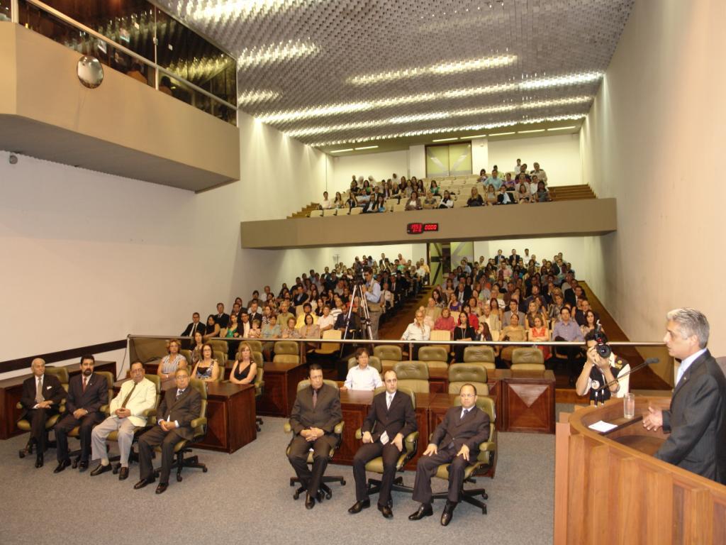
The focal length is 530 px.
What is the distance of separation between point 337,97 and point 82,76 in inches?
293

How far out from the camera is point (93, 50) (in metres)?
7.35

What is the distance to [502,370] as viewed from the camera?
707cm

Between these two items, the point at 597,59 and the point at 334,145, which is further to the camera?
the point at 334,145

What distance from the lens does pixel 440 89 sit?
13086 mm

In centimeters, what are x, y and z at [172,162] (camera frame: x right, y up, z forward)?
(-326, 188, 902)

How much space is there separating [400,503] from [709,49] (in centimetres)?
548

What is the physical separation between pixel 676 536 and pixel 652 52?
7621 millimetres

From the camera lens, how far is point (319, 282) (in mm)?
15758

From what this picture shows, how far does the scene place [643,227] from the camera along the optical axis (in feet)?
28.9

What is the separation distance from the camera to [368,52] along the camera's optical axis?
10.8 metres

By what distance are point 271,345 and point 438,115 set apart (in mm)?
9661

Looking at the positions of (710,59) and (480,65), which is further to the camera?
(480,65)

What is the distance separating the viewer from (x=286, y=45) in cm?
1042

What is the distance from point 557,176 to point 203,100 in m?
14.1

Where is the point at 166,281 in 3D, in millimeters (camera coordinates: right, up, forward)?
(-4157, -187, 11125)

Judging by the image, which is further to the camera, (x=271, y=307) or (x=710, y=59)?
(x=271, y=307)

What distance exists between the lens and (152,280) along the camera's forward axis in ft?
35.1

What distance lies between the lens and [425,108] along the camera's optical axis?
1470 centimetres

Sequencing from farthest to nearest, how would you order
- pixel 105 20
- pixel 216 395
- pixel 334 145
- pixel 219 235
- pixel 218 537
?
1. pixel 334 145
2. pixel 219 235
3. pixel 105 20
4. pixel 216 395
5. pixel 218 537

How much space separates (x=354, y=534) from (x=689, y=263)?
496cm

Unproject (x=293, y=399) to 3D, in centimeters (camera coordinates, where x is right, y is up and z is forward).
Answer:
(-102, -186, 769)

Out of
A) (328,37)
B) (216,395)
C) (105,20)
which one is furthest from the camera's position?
(328,37)
